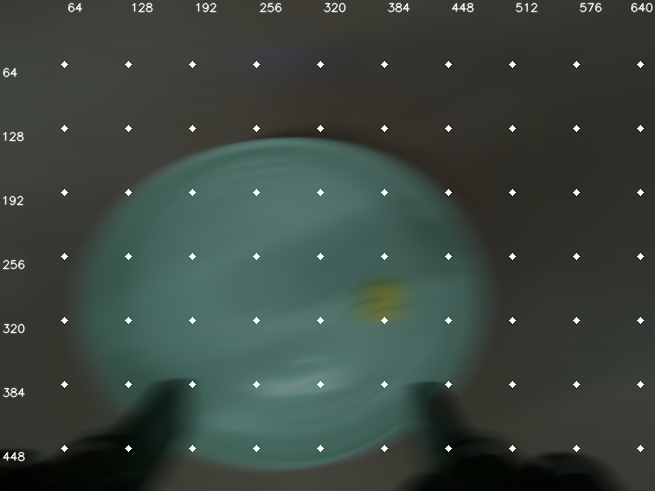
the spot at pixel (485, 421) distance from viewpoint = 0.277 metres.
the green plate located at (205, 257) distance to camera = 0.201 metres.
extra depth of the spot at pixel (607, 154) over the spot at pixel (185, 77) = 0.034 metres.
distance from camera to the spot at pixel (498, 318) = 0.241 metres.
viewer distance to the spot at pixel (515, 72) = 0.183 metres.
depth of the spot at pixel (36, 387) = 0.229 metres.
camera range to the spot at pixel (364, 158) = 0.171 metres.
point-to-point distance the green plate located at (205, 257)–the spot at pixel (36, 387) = 0.136 metres.
